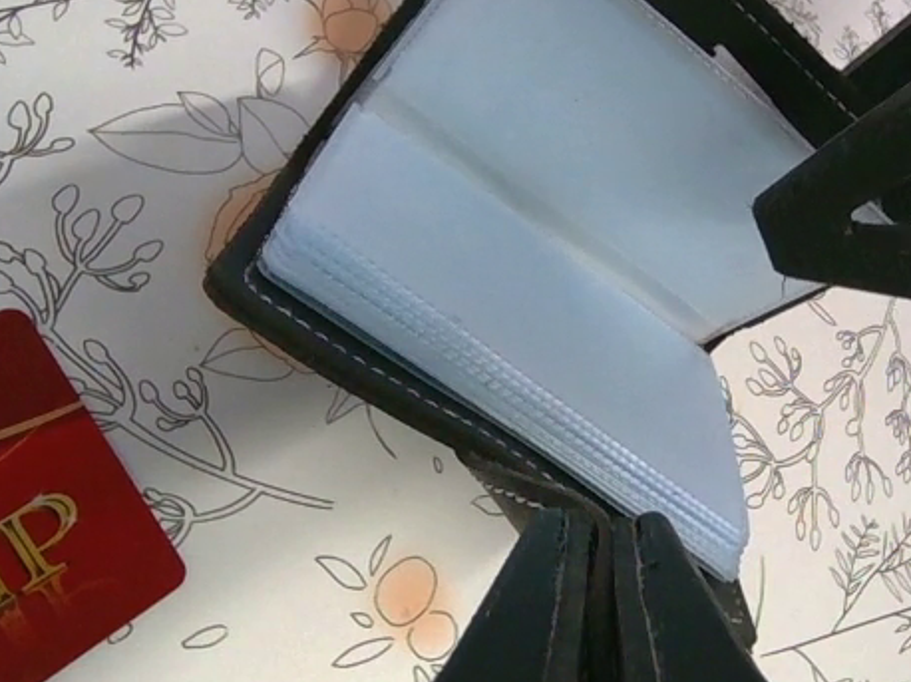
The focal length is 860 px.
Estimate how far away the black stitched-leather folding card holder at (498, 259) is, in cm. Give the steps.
Actual size ~ 8.9 cm
Edge pixels: (471, 464), (789, 26)
Apparent size = sqrt((789 - 471)**2 + (464 - 26)**2) = 541 px
Depth = focal length * actual size / apparent size = 860 * 8.9 / 541 = 14.1 cm
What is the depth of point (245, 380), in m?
0.156
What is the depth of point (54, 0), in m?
0.156
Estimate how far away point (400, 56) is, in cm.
13.0
